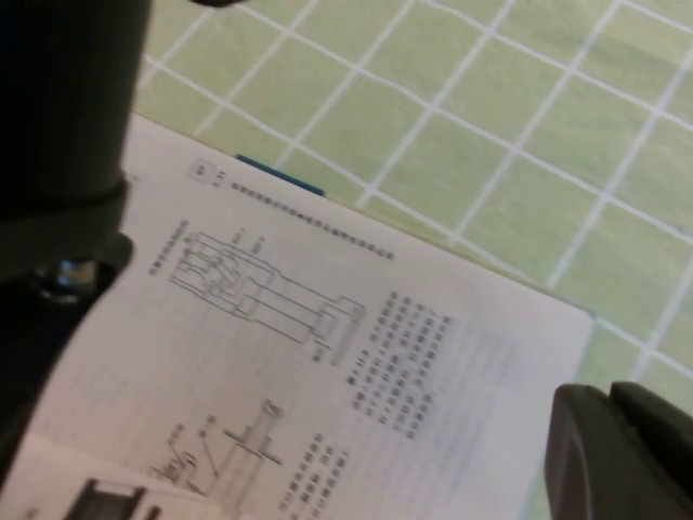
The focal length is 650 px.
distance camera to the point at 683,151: 302 mm.
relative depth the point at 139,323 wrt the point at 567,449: 157 mm.
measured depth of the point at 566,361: 248 mm.
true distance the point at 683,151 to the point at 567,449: 249 mm.
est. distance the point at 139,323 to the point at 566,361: 165 mm.
